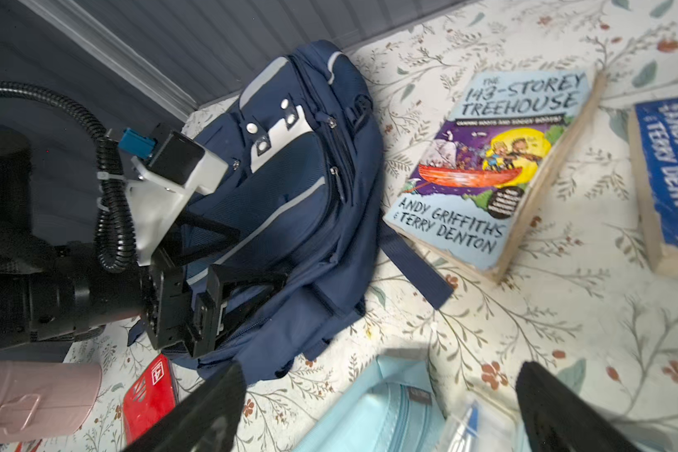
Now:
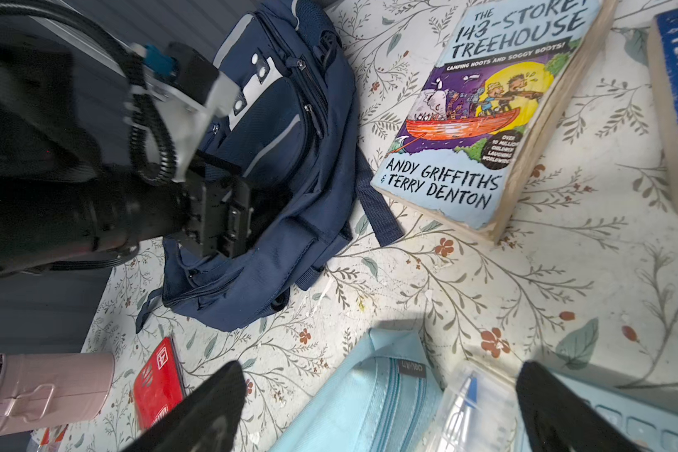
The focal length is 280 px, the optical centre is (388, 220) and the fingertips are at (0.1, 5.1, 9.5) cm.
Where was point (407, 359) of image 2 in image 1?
[415, 387]
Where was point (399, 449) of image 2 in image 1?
out of view
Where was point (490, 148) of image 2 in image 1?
[495, 199]
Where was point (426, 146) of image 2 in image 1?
[437, 190]
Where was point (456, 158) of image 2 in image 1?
[464, 204]
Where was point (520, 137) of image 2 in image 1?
[522, 193]
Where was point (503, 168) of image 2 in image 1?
[506, 219]
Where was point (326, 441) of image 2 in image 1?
out of view
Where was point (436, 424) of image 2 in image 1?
[439, 451]
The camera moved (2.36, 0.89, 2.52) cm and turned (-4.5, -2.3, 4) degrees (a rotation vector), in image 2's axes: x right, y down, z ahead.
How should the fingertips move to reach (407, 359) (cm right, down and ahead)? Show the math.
Same point in image 1: (415, 387)
Lens distortion: small
Without the rotation = (415, 387) rotated by (4.5, 2.3, -4) degrees = (435, 357)
Shift in x = 435 - 407 = 28 px
Pixels from centre = 435 - 388 = 47 px
Depth = (focal length · move right - pixels from centre · move ahead) / shift = (280 · 2.36 - 47 · 2.52) / 28 = (660.8 - 118.44) / 28 = 542.36 / 28 = 19.4 cm
Right of the camera ≈ 1.3 cm
Down from the camera ≈ 9.0 cm
Offset = (right, down, depth) - fingertips = (1.3, 9.0, 19.4) - (0.1, 5.1, 9.5) = (1.2, 3.9, 9.9) cm
Between the fingers? no
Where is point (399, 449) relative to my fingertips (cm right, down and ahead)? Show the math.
Same point in image 1: out of view, so can't triangulate
Depth by eye ≈ 17.9 cm
Right of the camera ≈ 0.7 cm
Down from the camera ≈ 13.7 cm
Offset = (right, down, depth) - fingertips = (0.7, 13.7, 17.9) - (0.1, 5.1, 9.5) = (0.6, 8.6, 8.4) cm
Between the fingers? no
